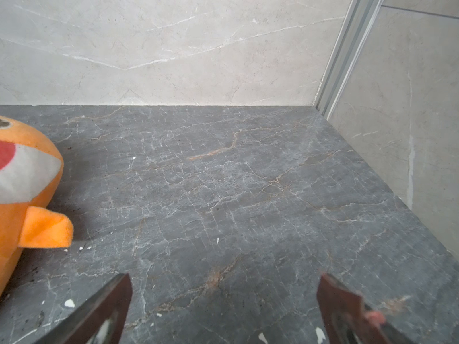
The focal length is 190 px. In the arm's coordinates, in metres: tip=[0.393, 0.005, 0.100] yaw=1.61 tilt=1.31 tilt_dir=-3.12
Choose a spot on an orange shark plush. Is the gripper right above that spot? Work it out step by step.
Orange shark plush: pixel (12, 161)
Spot straight below the gripper: (219, 328)
Offset right in the picture ~ -0.183 m
Offset up in the picture ~ 0.088 m
Picture right, in the arm's axes = (cos(yaw), sin(yaw)) = (cos(1.61), sin(1.61)) = (-0.039, 0.999)
Picture up, in the arm's axes = (-sin(yaw), cos(yaw)) = (-0.999, -0.039)
Move = offset right * picture right + offset up * picture up = -0.183 * (-0.039, 0.999) + 0.088 * (-0.999, -0.039) = (-0.081, -0.186) m
Goal = tip + move = (0.393, 0.005) + (-0.081, -0.186) = (0.312, -0.181) m
Length of the move = sqrt((-0.081)**2 + (-0.186)**2) = 0.203 m
Lined up (within 0.02 m)? 0.203 >= 0.02, so no
